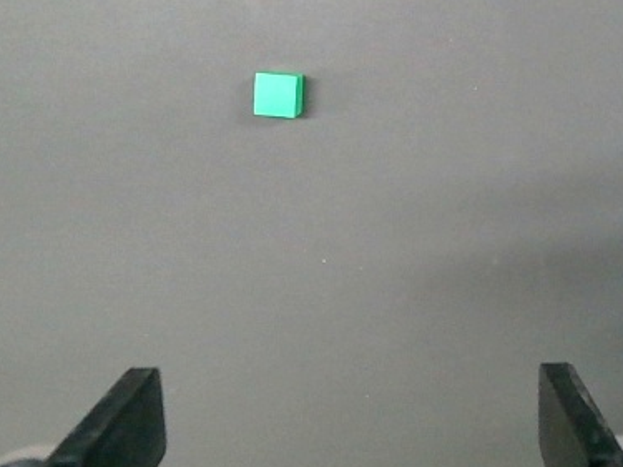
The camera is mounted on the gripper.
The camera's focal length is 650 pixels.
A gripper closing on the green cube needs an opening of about 4.1 cm.
